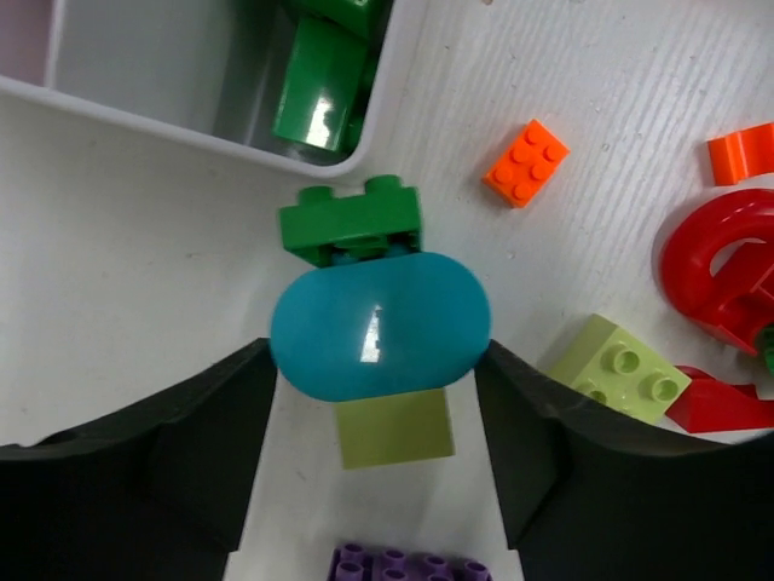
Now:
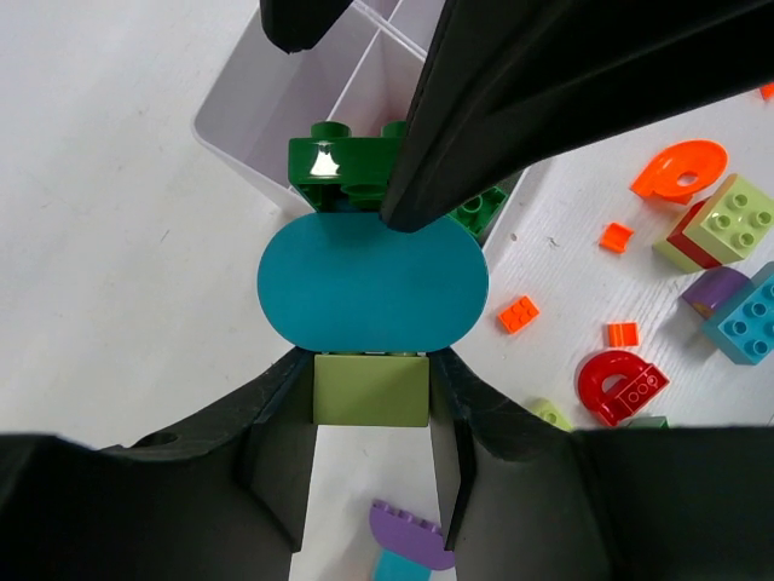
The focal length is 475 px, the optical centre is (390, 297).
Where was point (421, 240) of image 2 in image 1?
moved
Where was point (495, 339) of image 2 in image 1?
[488, 223]
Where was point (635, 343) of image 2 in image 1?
[769, 166]
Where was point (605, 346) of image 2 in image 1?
[706, 187]
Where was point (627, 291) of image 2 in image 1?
[742, 58]
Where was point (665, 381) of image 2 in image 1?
out of view
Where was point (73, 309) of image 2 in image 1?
out of view
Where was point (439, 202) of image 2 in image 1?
moved
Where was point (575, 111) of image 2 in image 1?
moved
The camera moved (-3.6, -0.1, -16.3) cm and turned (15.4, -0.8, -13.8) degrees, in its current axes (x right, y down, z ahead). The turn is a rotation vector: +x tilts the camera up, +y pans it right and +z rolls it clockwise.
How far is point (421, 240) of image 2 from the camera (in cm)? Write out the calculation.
In image 1: it moved, so can't triangulate
Depth ~ 12.5 cm
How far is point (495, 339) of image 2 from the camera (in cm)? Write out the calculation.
In image 1: (488, 223)
Lens distortion: small
Corrected for the turn = (488, 223) rotated by (-15.4, 0.8, 13.8) degrees = (495, 377)
Disparity in y = 377 - 339 = 38 px
Pixels from centre = 377 - 297 = 80 px
Depth = (focal length * move down - pixels from centre * move ahead) / disparity = (475 * (-0.1) - 80 * (-16.3)) / 38 = (-47.5 - (-1304)) / 38 = 1256.5 / 38 = 33.1 cm
